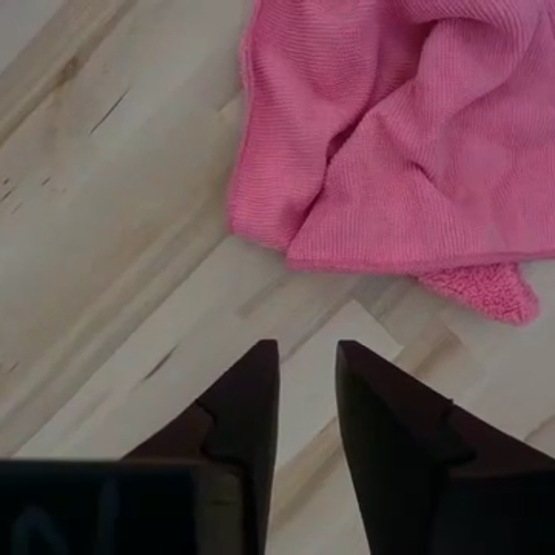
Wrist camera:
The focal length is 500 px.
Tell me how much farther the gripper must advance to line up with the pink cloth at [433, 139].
~14.6 centimetres

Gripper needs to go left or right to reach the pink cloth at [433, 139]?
Right

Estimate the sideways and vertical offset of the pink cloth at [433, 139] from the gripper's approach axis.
Right by 6.8 centimetres, then up by 3.9 centimetres

